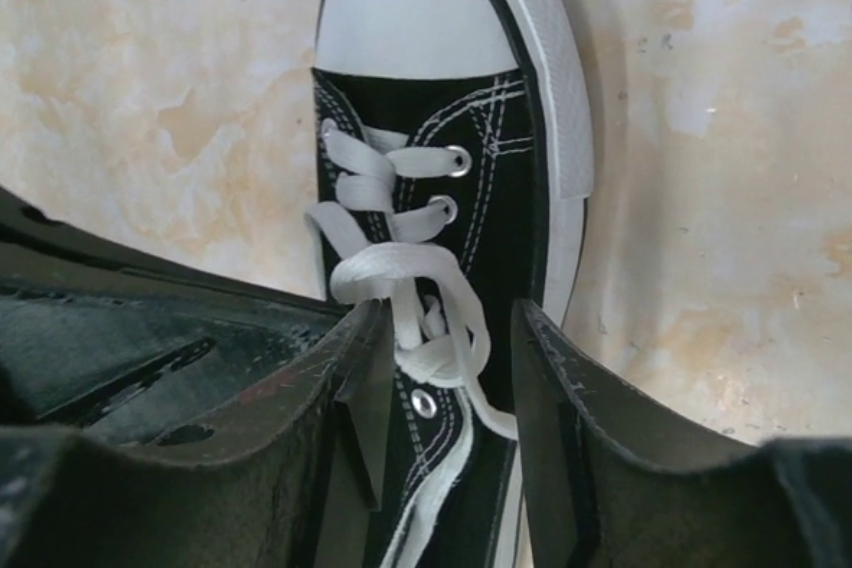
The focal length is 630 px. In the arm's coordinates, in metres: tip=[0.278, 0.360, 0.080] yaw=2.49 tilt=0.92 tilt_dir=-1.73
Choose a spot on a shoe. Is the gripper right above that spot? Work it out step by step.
Shoe: pixel (453, 163)
Where the gripper would land: (469, 304)
Offset right in the picture ≈ -0.017 m
Offset up in the picture ≈ 0.035 m
Picture right, in the arm's axes = (cos(yaw), sin(yaw)) = (cos(2.49), sin(2.49)) = (-0.795, 0.606)
Picture up, in the arm's axes = (-sin(yaw), cos(yaw)) = (-0.606, -0.795)
Move = offset right × picture right + offset up × picture up = -0.017 × (-0.795, 0.606) + 0.035 × (-0.606, -0.795) = (-0.008, -0.038) m
New position = tip + move = (0.278, 0.360) + (-0.008, -0.038) = (0.270, 0.322) m
Distance to move = √((-0.008)² + (-0.038)²) = 0.039 m
Lined up (within 0.02 m)? 0.039 ≥ 0.02, so no
